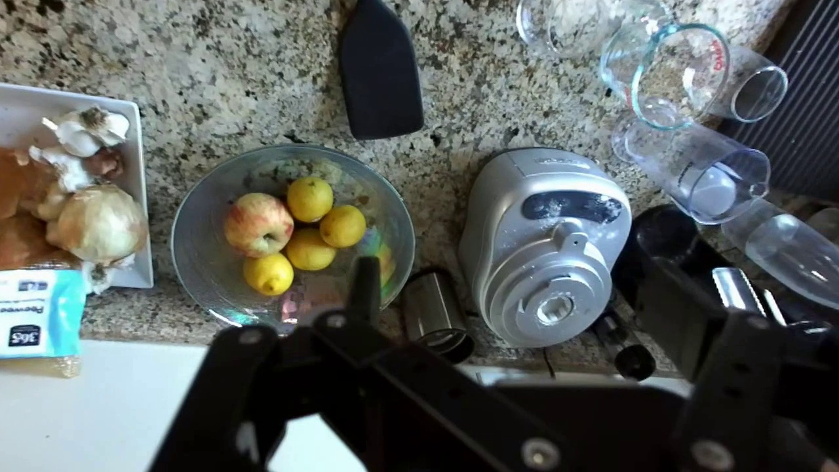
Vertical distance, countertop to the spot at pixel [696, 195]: 0.173 metres
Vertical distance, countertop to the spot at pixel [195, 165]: 0.000 metres
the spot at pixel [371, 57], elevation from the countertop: 0.015 metres
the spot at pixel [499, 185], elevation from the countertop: 0.084 metres
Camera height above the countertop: 0.606 metres
